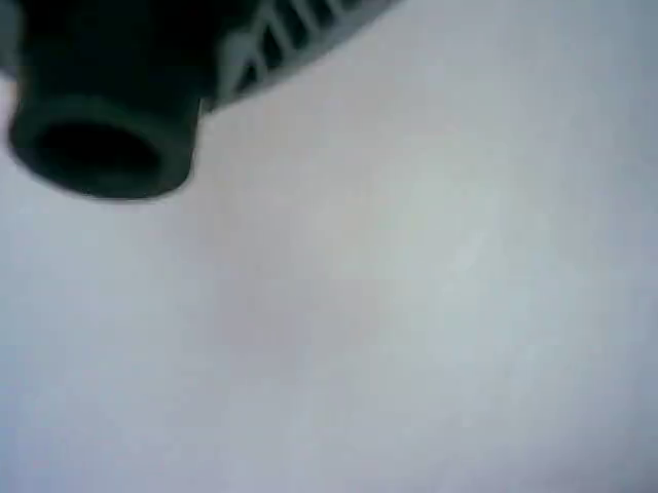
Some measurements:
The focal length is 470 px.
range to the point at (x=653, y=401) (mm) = 192
